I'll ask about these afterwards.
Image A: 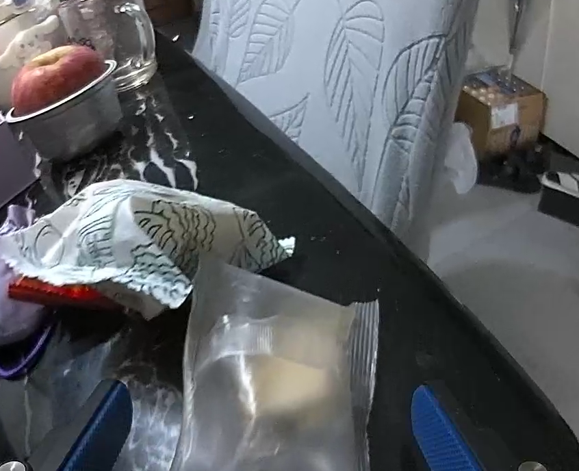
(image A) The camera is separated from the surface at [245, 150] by 26.6 cm.
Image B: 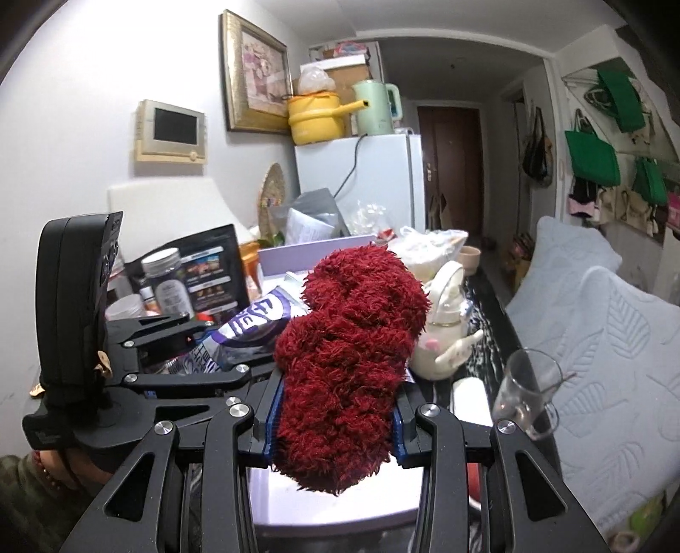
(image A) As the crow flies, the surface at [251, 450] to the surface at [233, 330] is 3.5 cm.
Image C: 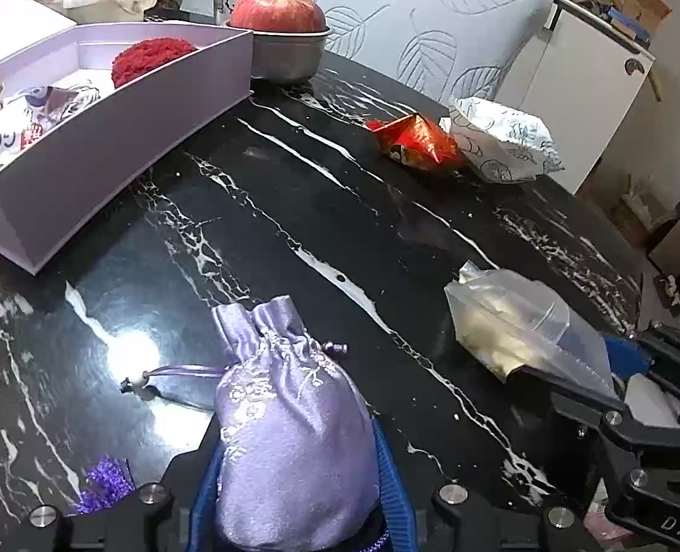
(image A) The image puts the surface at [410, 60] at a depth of 31.0 cm.
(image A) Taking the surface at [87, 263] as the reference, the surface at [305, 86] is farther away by 29.1 cm.
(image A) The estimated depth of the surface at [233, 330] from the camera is 11.7 cm.
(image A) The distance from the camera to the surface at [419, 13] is 28.6 cm.
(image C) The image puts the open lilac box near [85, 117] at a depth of 13.6 cm.
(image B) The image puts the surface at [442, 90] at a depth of 227.2 cm.
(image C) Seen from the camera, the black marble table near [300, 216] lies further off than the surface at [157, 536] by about 13.7 cm.
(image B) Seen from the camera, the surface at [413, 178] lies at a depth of 91.0 cm.
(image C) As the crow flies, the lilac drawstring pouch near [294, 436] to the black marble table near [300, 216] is 13.1 cm.
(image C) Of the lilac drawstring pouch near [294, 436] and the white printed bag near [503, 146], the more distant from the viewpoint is the white printed bag.
